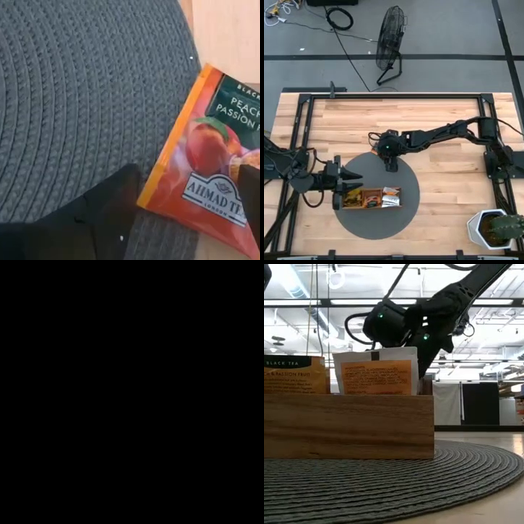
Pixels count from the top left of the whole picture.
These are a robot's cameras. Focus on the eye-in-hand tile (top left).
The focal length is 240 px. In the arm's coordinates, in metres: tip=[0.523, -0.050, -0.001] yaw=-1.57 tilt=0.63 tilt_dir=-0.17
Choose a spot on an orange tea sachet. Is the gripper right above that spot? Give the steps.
Orange tea sachet: pixel (232, 162)
Spot straight below the gripper: (189, 174)
Gap right in the picture: about 0.020 m
Gap up in the picture: about 0.006 m
Picture right, in the arm's axes = (cos(yaw), sin(yaw)) = (cos(-1.57), sin(-1.57)) = (0.001, -1.000)
Picture up, in the arm's axes = (-sin(yaw), cos(yaw)) = (1.000, 0.001)
Move = gap right * picture right + gap up * picture up = 0.020 * (0.001, -1.000) + 0.006 * (1.000, 0.001) = (0.006, -0.020) m
New position = tip + move = (0.523, -0.050) + (0.006, -0.020) = (0.529, -0.070) m
Length of the move = sqrt(0.006^2 + (-0.020)^2) = 0.021 m
Lined up (within 0.02 m)? 0.021 >= 0.02, so no
